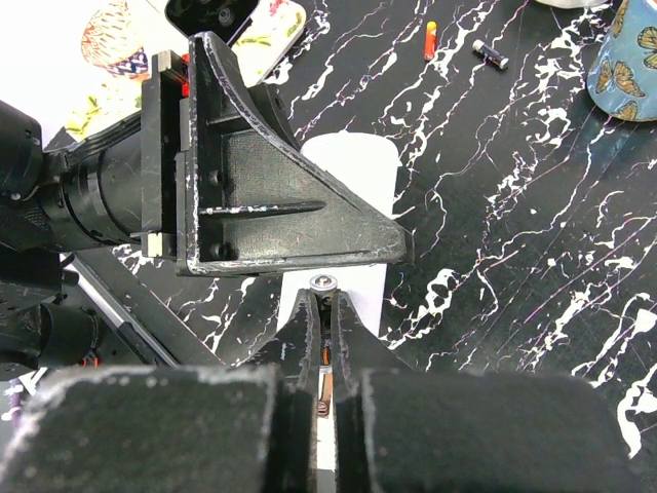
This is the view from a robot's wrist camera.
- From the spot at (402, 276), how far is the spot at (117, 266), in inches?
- 12.8 inches
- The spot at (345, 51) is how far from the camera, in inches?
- 18.3 inches
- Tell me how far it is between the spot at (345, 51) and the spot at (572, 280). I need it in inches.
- 13.5 inches
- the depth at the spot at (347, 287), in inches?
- 6.4 inches
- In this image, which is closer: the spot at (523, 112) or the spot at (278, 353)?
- the spot at (278, 353)
